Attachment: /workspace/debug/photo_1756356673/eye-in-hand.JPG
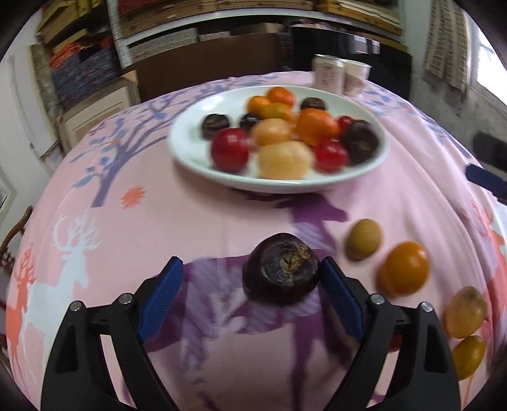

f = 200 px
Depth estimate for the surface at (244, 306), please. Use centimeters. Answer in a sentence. From where the picture was taken, the surface at (244, 306) is about 11.1 cm away.
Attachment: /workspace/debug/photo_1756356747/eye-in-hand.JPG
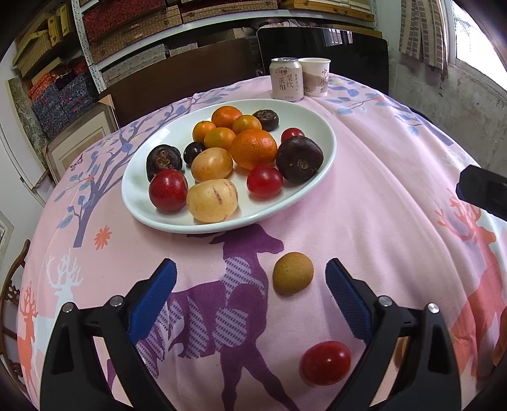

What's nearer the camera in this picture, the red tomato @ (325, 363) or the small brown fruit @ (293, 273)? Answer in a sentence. Between the red tomato @ (325, 363) and the small brown fruit @ (293, 273), the lens is nearest to the red tomato.
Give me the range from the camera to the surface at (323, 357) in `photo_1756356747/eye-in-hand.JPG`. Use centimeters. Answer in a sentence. Relative to the camera, the surface at (323, 357) in `photo_1756356747/eye-in-hand.JPG` sits at a depth of 7.8 cm.
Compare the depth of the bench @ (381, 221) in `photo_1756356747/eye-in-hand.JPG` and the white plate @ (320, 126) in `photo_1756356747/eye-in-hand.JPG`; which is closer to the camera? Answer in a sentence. Out of the bench @ (381, 221) in `photo_1756356747/eye-in-hand.JPG` and the white plate @ (320, 126) in `photo_1756356747/eye-in-hand.JPG`, closest to the camera is the bench.
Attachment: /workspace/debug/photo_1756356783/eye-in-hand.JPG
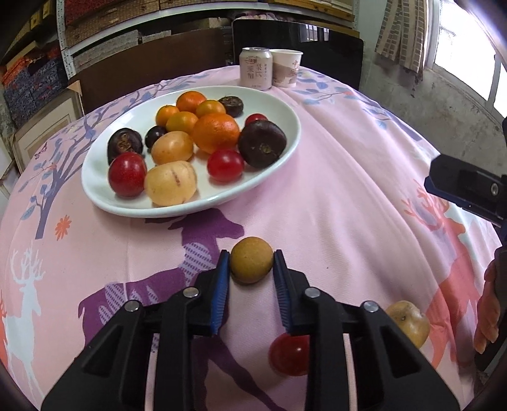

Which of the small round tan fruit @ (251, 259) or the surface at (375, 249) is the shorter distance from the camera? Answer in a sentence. Checking the small round tan fruit @ (251, 259) against the surface at (375, 249), the one with less depth is the small round tan fruit @ (251, 259).
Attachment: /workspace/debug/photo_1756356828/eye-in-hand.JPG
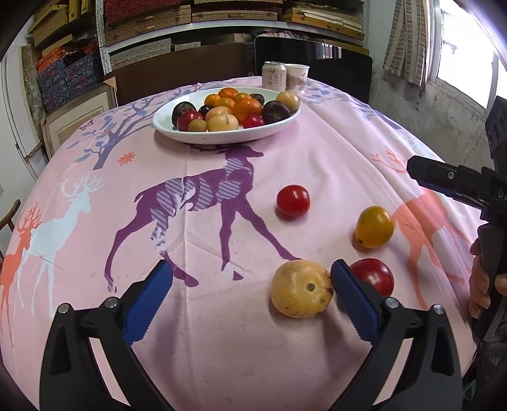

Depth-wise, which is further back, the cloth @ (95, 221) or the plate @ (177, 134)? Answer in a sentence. Of the cloth @ (95, 221) and the plate @ (177, 134), the more remote from the camera is the plate.
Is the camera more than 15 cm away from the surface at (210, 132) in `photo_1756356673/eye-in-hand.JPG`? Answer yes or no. Yes.
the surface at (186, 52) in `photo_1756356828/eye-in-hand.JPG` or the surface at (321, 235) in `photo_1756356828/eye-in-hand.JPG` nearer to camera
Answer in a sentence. Of the surface at (321, 235) in `photo_1756356828/eye-in-hand.JPG` and the surface at (186, 52) in `photo_1756356828/eye-in-hand.JPG`, the one nearer the lens is the surface at (321, 235) in `photo_1756356828/eye-in-hand.JPG`.
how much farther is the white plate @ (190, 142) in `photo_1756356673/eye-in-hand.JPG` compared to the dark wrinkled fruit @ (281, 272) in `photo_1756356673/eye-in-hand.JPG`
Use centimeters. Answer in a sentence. The depth of the white plate @ (190, 142) in `photo_1756356673/eye-in-hand.JPG` exceeds that of the dark wrinkled fruit @ (281, 272) in `photo_1756356673/eye-in-hand.JPG` by 11.2 cm.
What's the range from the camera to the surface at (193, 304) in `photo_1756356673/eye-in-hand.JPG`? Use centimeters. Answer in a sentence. Looking through the camera, the surface at (193, 304) in `photo_1756356673/eye-in-hand.JPG` is about 11.4 cm away.
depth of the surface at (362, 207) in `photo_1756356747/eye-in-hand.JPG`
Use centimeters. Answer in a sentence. As far as I can tell, the surface at (362, 207) in `photo_1756356747/eye-in-hand.JPG` is 16.3 cm from the camera.
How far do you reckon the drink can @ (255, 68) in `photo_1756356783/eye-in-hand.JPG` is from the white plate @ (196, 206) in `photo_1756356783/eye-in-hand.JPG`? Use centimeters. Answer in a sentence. Measured point to point, the drink can @ (255, 68) in `photo_1756356783/eye-in-hand.JPG` and the white plate @ (196, 206) in `photo_1756356783/eye-in-hand.JPG` are 31.7 cm apart.
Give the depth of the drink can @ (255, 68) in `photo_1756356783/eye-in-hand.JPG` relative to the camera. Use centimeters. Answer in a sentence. The drink can @ (255, 68) in `photo_1756356783/eye-in-hand.JPG` is at a depth of 29.6 cm.
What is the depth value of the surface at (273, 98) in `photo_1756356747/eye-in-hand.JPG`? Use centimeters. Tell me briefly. The surface at (273, 98) in `photo_1756356747/eye-in-hand.JPG` sits 36.5 cm from the camera.
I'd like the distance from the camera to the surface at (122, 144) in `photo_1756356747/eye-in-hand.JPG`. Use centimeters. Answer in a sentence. The distance between the lens and the surface at (122, 144) in `photo_1756356747/eye-in-hand.JPG` is 35.0 cm.
